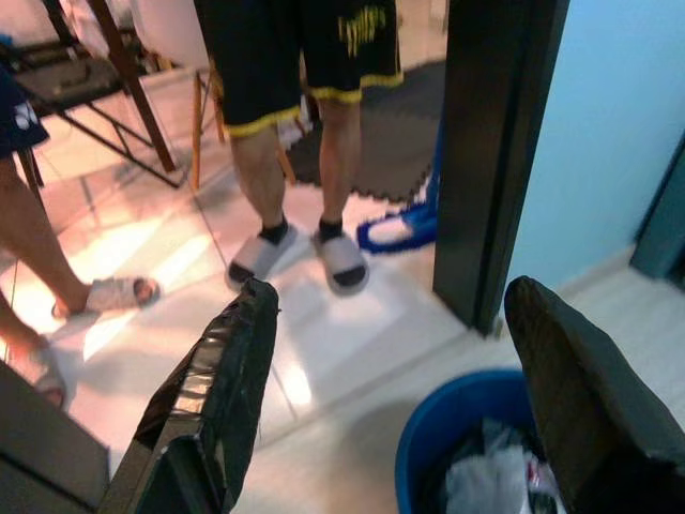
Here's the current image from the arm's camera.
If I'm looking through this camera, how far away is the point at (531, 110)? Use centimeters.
59.2

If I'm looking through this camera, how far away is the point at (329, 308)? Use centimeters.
101.8

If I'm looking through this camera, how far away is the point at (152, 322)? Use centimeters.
101.8

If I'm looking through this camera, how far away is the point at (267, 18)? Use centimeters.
67.0

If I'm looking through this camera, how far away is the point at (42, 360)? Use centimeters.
89.0

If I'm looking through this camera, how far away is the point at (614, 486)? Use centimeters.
6.6

